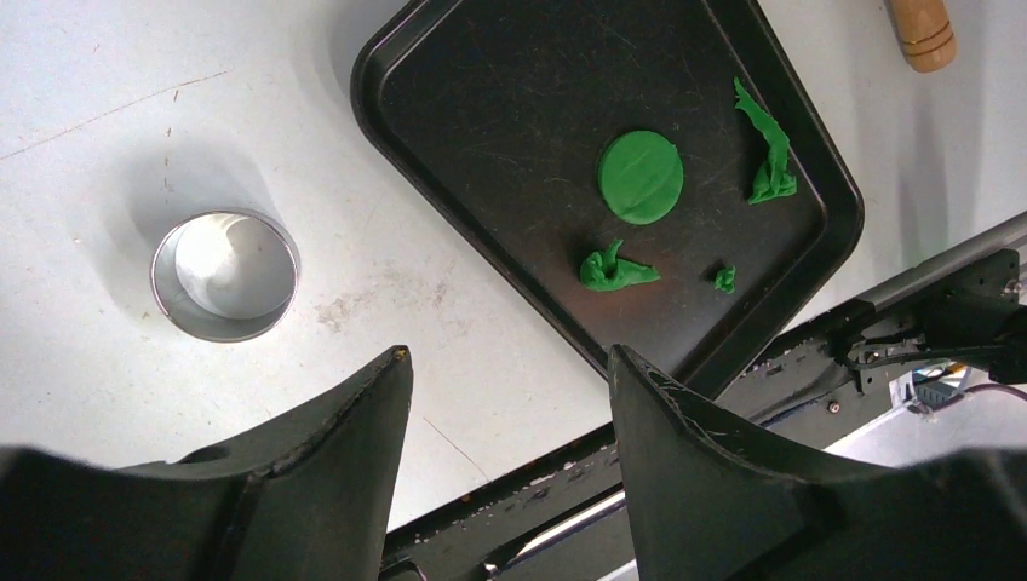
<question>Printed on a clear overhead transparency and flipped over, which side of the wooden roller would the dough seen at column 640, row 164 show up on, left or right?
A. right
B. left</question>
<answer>A</answer>
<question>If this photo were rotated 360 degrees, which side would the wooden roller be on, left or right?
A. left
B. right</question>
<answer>B</answer>
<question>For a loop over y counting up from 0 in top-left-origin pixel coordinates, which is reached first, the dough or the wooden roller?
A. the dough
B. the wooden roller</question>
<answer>B</answer>
